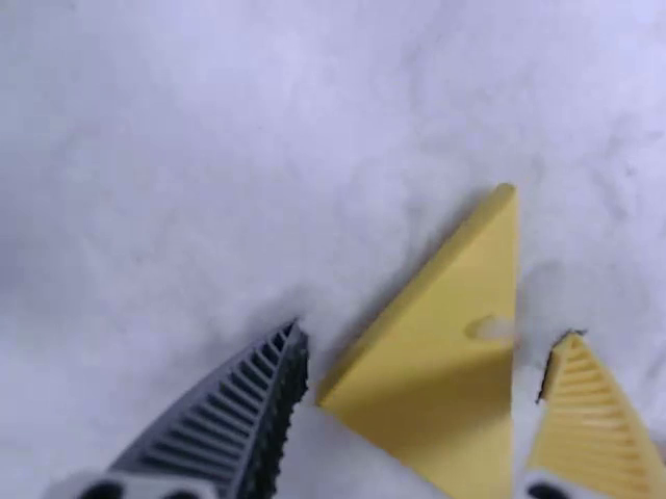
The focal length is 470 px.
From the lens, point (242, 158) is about 4.1 inches away.
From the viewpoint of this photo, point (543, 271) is 4.7 inches away.
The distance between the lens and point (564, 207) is 4.4 inches.
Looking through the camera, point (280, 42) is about 3.7 inches away.
